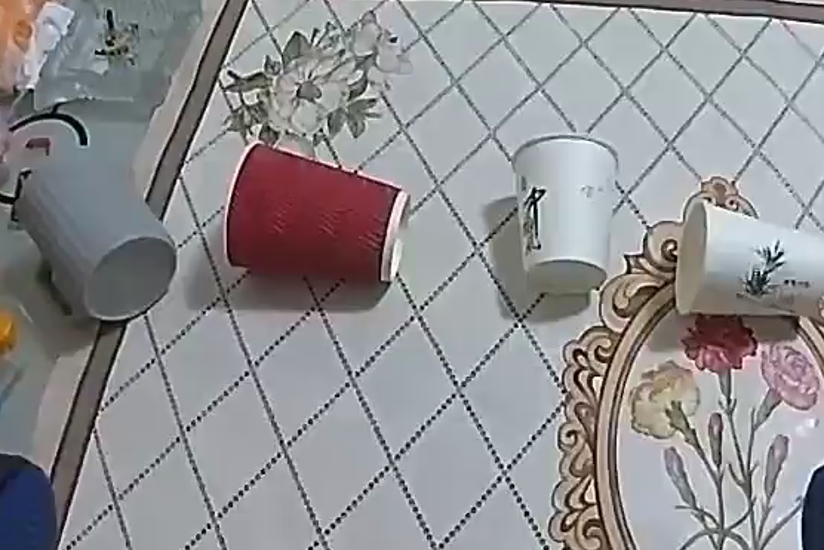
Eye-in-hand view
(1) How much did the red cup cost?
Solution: The photo can't tell us what the red cup cost.
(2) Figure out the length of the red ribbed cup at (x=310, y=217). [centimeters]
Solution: 11.1 cm
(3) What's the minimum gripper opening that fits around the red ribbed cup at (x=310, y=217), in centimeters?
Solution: 7.8 cm
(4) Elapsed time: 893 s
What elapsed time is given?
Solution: The elapsed time given is 893 s.
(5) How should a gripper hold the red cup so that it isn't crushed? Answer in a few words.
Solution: Gently, with a light grip
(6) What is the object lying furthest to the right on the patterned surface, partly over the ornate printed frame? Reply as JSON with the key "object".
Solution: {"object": "cup"}
